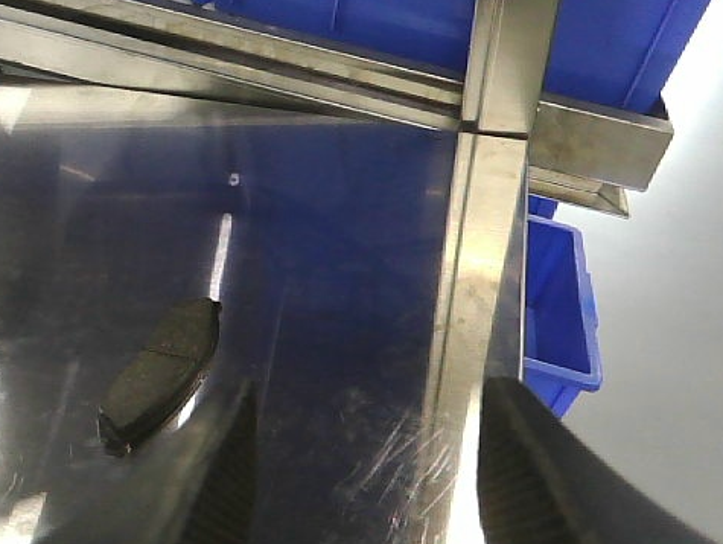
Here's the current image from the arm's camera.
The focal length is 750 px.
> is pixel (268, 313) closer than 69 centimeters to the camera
Yes
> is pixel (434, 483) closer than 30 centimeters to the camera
No
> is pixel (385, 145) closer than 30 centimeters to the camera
No
